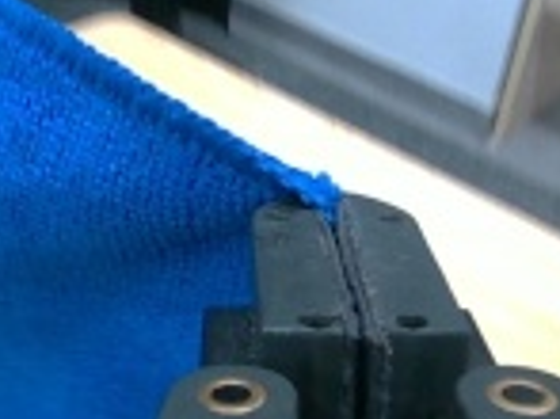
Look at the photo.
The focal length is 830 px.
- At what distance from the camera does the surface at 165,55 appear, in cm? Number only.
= 76.1
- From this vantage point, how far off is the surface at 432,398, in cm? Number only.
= 7.8
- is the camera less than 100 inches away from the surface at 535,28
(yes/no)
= yes
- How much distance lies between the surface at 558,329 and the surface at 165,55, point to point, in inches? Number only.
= 16.8
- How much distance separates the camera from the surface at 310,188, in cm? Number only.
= 11.9
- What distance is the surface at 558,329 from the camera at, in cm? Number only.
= 52.6
